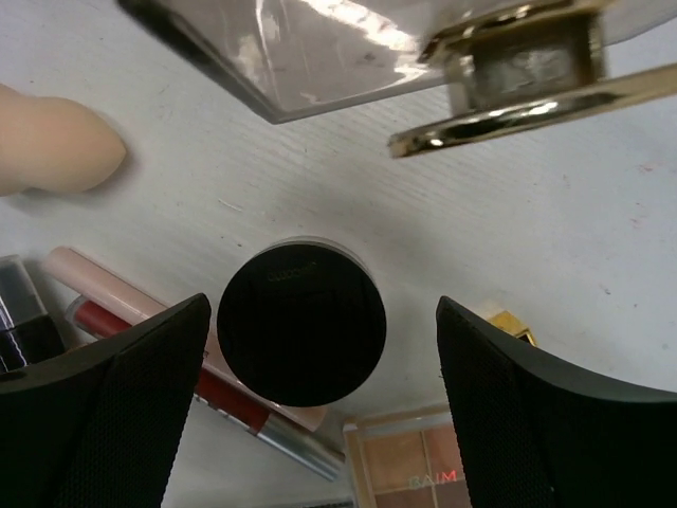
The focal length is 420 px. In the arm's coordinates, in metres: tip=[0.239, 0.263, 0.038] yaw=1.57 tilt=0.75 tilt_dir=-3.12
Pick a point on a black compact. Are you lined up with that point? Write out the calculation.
Black compact: at (300, 323)
Going straight down, the gripper lands at: (321, 305)
Error right in the image ≈ -0.007 m
Error up in the image ≈ -0.006 m
Image right, in the arm's axes = (cos(yaw), sin(yaw)) = (cos(1.57), sin(1.57)) = (0.001, 1.000)
Image up, in the arm's axes = (-sin(yaw), cos(yaw)) = (-1.000, 0.001)
Move = error right * image right + error up * image up = -0.007 * (0.001, 1.000) + (-0.006) * (-1.000, 0.001) = (0.006, -0.007) m
New position = tip + move = (0.239, 0.263) + (0.006, -0.007) = (0.245, 0.256) m
Length of the move = sqrt(0.006^2 + (-0.007)^2) = 0.009 m
Lined up (within 0.02 m)? 0.009 < 0.02, so yes
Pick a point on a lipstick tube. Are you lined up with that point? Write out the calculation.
Lipstick tube: at (221, 407)
Going straight down, the gripper lands at: (321, 305)
Error right in the image ≈ -0.043 m
Error up in the image ≈ -0.048 m
Image right, in the arm's axes = (cos(yaw), sin(yaw)) = (cos(1.57), sin(1.57)) = (0.001, 1.000)
Image up, in the arm's axes = (-sin(yaw), cos(yaw)) = (-1.000, 0.001)
Move = error right * image right + error up * image up = -0.043 * (0.001, 1.000) + (-0.048) * (-1.000, 0.001) = (0.048, -0.043) m
New position = tip + move = (0.239, 0.263) + (0.048, -0.043) = (0.287, 0.220) m
Length of the move = sqrt(0.048^2 + (-0.043)^2) = 0.064 m
Lined up (within 0.02 m)? 0.064 >= 0.02, so no
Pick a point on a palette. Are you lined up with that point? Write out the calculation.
Palette: at (407, 460)
Going straight down, the gripper lands at: (321, 305)
Error right in the image ≈ 0.037 m
Error up in the image ≈ -0.076 m
Image right, in the arm's axes = (cos(yaw), sin(yaw)) = (cos(1.57), sin(1.57)) = (0.001, 1.000)
Image up, in the arm's axes = (-sin(yaw), cos(yaw)) = (-1.000, 0.001)
Move = error right * image right + error up * image up = 0.037 * (0.001, 1.000) + (-0.076) * (-1.000, 0.001) = (0.076, 0.037) m
New position = tip + move = (0.239, 0.263) + (0.076, 0.037) = (0.315, 0.300) m
Length of the move = sqrt(0.076^2 + 0.037^2) = 0.085 m
Lined up (within 0.02 m)? 0.085 >= 0.02, so no
